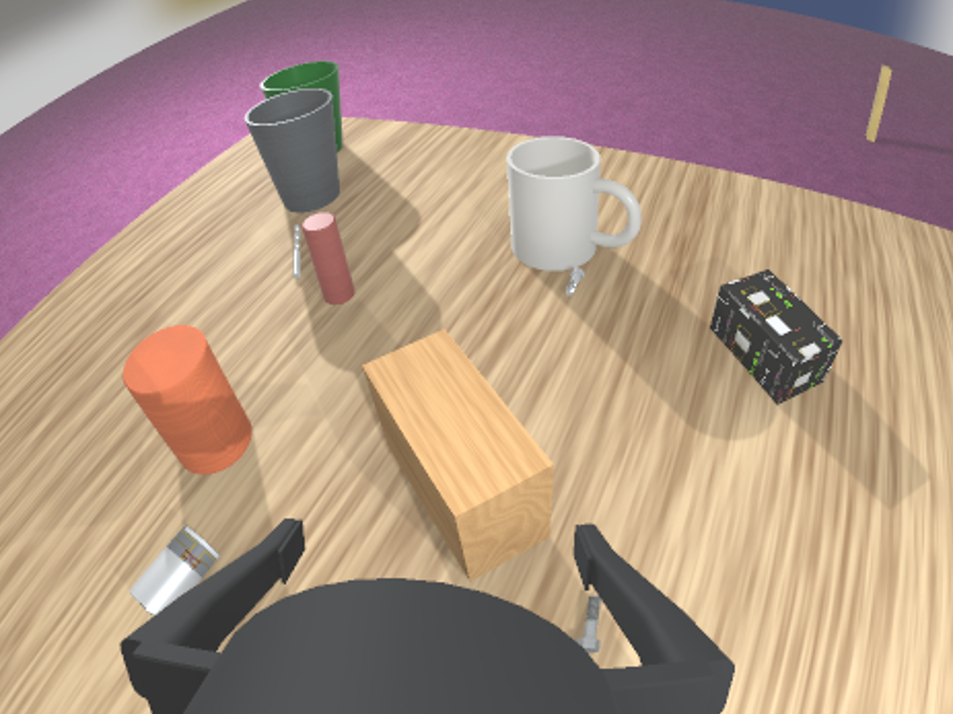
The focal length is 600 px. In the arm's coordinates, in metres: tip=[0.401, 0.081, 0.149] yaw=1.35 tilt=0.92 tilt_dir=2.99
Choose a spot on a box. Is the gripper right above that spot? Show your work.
Box: pixel (774, 336)
Where the gripper would land if lowered straight down: (474, 659)
Error right in the image ≈ 0.182 m
Error up in the image ≈ 0.162 m
Image right, in the arm's axes = (cos(yaw), sin(yaw)) = (cos(1.35), sin(1.35)) = (0.219, 0.976)
Image up, in the arm's axes = (-sin(yaw), cos(yaw)) = (-0.976, 0.219)
Move = error right * image right + error up * image up = 0.182 * (0.219, 0.976) + 0.162 * (-0.976, 0.219) = (-0.118, 0.213) m
New position = tip + move = (0.401, 0.081) + (-0.118, 0.213) = (0.283, 0.294) m
Length of the move = sqrt((-0.118)^2 + 0.213^2) = 0.244 m
Lined up (within 0.02 m)? 0.244 >= 0.02, so no
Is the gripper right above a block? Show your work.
Block: pixel (462, 453)
Where the gripper would land if lowered straight down: (474, 659)
Error right in the image ≈ -0.001 m
Error up in the image ≈ 0.073 m
Image right, in the arm's axes = (cos(yaw), sin(yaw)) = (cos(1.35), sin(1.35)) = (0.219, 0.976)
Image up, in the arm's axes = (-sin(yaw), cos(yaw)) = (-0.976, 0.219)
Move = error right * image right + error up * image up = -0.001 * (0.219, 0.976) + 0.073 * (-0.976, 0.219) = (-0.071, 0.015) m
New position = tip + move = (0.401, 0.081) + (-0.071, 0.015) = (0.330, 0.096) m
Length of the move = sqrt((-0.071)^2 + 0.015^2) = 0.073 m
Lined up (within 0.02 m)? 0.073 >= 0.02, so no
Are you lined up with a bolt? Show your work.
Bolt: pixel (591, 626)
Where the gripper would land if lowered straight down: (474, 659)
Error right in the image ≈ 0.055 m
Error up in the image ≈ 0.012 m
Image right, in the arm's axes = (cos(yaw), sin(yaw)) = (cos(1.35), sin(1.35)) = (0.219, 0.976)
Image up, in the arm's axes = (-sin(yaw), cos(yaw)) = (-0.976, 0.219)
Move = error right * image right + error up * image up = 0.055 * (0.219, 0.976) + 0.012 * (-0.976, 0.219) = (0.000, 0.056) m
New position = tip + move = (0.401, 0.081) + (0.000, 0.056) = (0.401, 0.137) m
Length of the move = sqrt(0.000^2 + 0.056^2) = 0.056 m
Lined up (within 0.02 m)? 0.056 >= 0.02, so no
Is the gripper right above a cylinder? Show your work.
Cylinder: pixel (188, 400)
Where the gripper would land if lowered straight down: (474, 659)
Error right in the image ≈ -0.152 m
Error up in the image ≈ 0.114 m
Image right, in the arm's axes = (cos(yaw), sin(yaw)) = (cos(1.35), sin(1.35)) = (0.219, 0.976)
Image up, in the arm's axes = (-sin(yaw), cos(yaw)) = (-0.976, 0.219)
Move = error right * image right + error up * image up = -0.152 * (0.219, 0.976) + 0.114 * (-0.976, 0.219) = (-0.145, -0.123) m
New position = tip + move = (0.401, 0.081) + (-0.145, -0.123) = (0.256, -0.042) m
Length of the move = sqrt((-0.145)^2 + (-0.123)^2) = 0.190 m
Lined up (within 0.02 m)? 0.190 >= 0.02, so no
